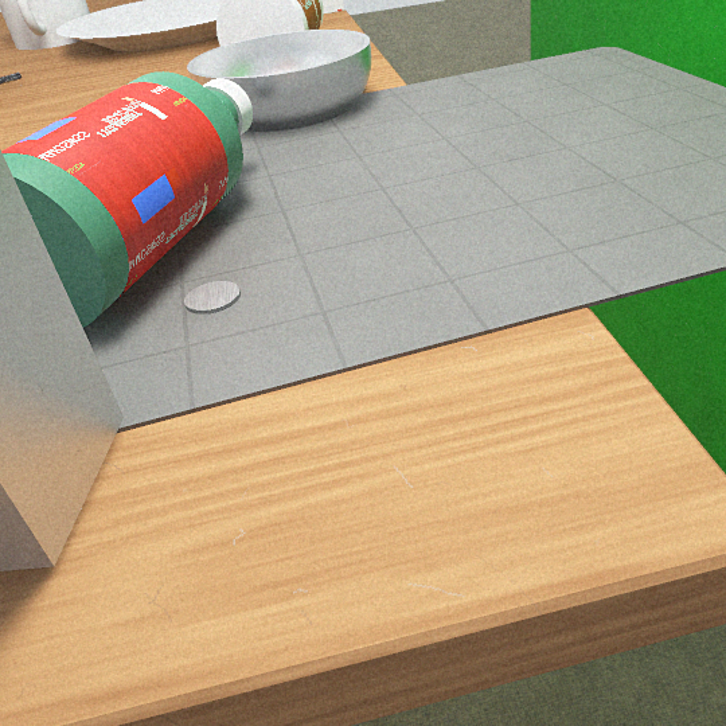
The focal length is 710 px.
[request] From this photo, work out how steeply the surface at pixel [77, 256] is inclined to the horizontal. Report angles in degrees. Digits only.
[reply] 90
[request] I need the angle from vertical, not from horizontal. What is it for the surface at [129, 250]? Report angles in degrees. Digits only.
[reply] 11
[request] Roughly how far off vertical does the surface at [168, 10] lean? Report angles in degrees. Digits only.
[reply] 66
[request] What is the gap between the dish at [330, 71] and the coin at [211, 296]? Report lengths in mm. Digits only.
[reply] 177
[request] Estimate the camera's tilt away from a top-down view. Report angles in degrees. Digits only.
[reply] 54
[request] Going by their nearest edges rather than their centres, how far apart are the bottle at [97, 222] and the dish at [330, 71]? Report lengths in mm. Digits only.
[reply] 41
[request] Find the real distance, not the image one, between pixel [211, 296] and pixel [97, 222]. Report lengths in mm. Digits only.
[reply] 49
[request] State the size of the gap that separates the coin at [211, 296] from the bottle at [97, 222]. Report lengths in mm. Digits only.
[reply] 19
